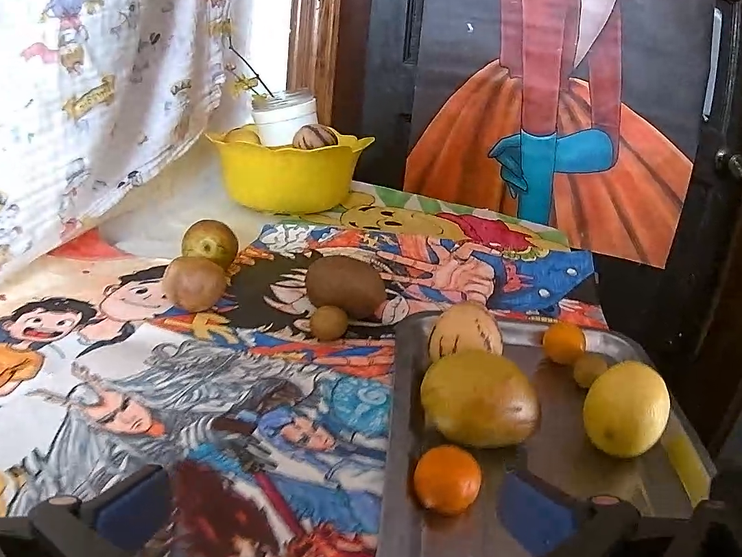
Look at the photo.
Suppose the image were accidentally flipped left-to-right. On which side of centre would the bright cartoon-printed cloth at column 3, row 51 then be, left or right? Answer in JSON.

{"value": "right"}

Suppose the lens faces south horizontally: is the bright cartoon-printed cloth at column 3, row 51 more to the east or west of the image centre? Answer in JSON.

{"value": "east"}

